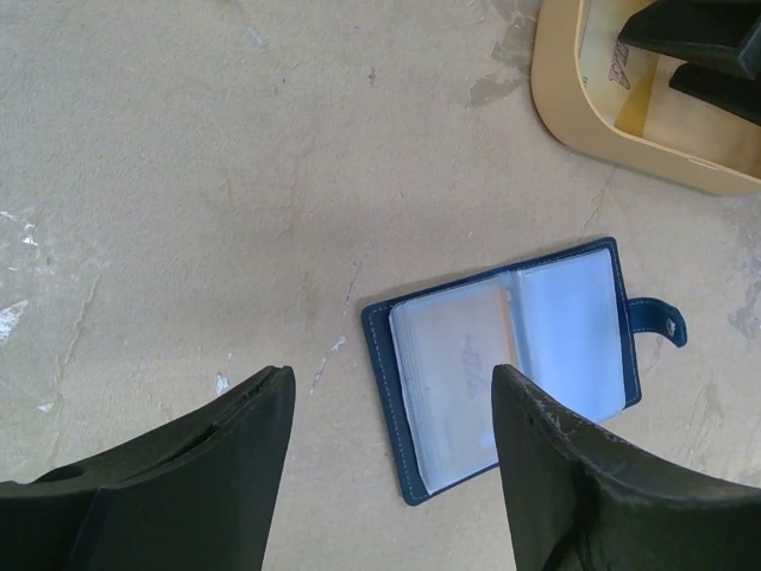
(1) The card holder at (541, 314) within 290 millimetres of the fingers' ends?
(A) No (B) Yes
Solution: B
